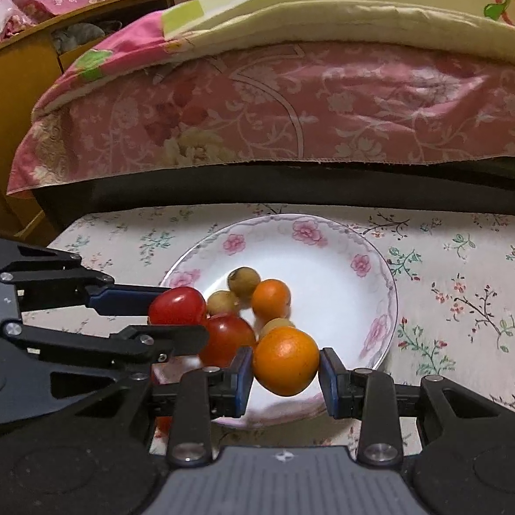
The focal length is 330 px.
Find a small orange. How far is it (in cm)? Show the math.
Pixel: (272, 293)
Edge pixels: (251, 304), (290, 295)
Span in pixels = √((290 − 251)² + (304 − 295)²) = 40 px
Actual span ≈ 2.8 cm
Depth = focal length × actual span ÷ span in pixels = 330 × 2.8 ÷ 40 = 23.1 cm
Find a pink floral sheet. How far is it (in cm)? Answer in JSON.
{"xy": [330, 101], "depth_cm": 25.1}
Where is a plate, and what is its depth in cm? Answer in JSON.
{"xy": [338, 277], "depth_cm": 25.2}
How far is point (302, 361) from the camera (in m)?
0.12
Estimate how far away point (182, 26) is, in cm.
23.8
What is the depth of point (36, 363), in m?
0.09
